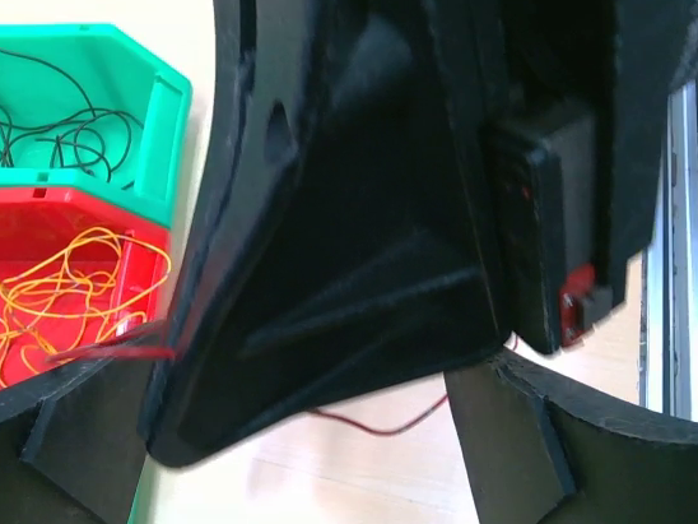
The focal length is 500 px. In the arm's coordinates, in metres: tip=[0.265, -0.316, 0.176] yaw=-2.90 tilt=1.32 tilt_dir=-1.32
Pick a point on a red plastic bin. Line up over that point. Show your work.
Red plastic bin: at (23, 225)
Where the gripper would land: (303, 330)
Gap right in the image ~ -0.171 m
Gap up in the image ~ 0.100 m
Image right, in the arm's axes = (cos(yaw), sin(yaw)) = (cos(-2.90), sin(-2.90)) = (-0.971, -0.239)
Image up, in the arm's axes = (-sin(yaw), cos(yaw)) = (0.239, -0.971)
Move = gap right * image right + gap up * image up = -0.171 * (-0.971, -0.239) + 0.100 * (0.239, -0.971) = (0.190, -0.056) m
New position = tip + move = (0.265, -0.316) + (0.190, -0.056) = (0.455, -0.372) m
Length of the move = sqrt(0.190**2 + (-0.056)**2) = 0.198 m
Lined up to begin with (within 0.02 m)? 0.198 >= 0.02, so no
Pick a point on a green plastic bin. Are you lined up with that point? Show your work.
Green plastic bin: at (122, 78)
Where the gripper would land: (303, 330)
Gap right in the image ~ -0.136 m
Gap up in the image ~ 0.219 m
Image right, in the arm's axes = (cos(yaw), sin(yaw)) = (cos(-2.90), sin(-2.90)) = (-0.971, -0.239)
Image up, in the arm's axes = (-sin(yaw), cos(yaw)) = (0.239, -0.971)
Move = gap right * image right + gap up * image up = -0.136 * (-0.971, -0.239) + 0.219 * (0.239, -0.971) = (0.184, -0.180) m
New position = tip + move = (0.265, -0.316) + (0.184, -0.180) = (0.449, -0.496) m
Length of the move = sqrt(0.184**2 + (-0.180)**2) = 0.257 m
Lined up (within 0.02 m)? 0.257 >= 0.02, so no
